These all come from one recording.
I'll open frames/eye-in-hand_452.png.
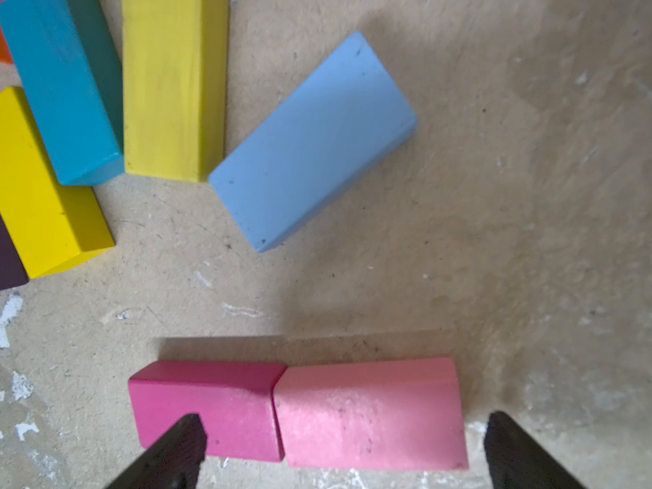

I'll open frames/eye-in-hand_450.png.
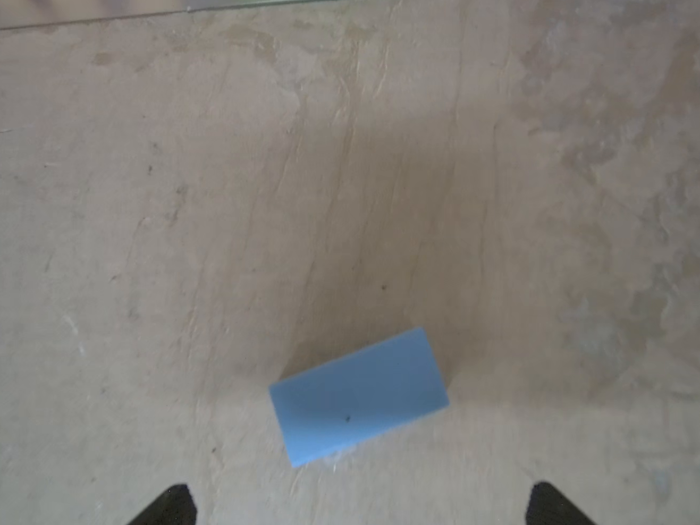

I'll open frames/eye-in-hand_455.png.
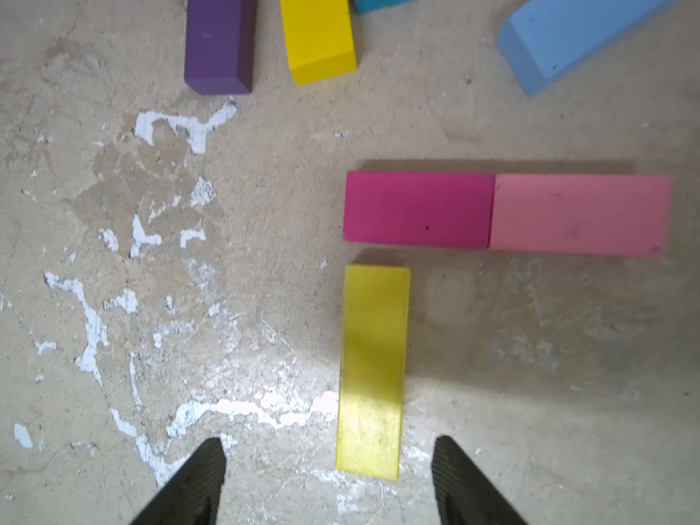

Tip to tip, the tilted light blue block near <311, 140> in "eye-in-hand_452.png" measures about 0.06 meters.
